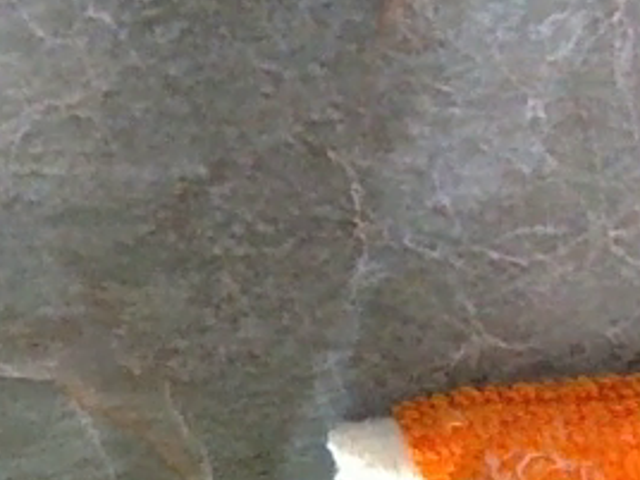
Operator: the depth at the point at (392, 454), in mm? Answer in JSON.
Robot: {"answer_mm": 89}
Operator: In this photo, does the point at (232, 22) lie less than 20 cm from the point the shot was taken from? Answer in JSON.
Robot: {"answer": true}
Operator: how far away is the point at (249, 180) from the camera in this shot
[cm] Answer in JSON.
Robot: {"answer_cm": 8.4}
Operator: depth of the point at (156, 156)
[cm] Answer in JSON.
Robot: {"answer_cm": 8.3}
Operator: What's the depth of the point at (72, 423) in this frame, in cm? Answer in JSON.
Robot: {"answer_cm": 8.9}
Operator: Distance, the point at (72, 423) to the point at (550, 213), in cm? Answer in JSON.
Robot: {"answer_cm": 4.9}
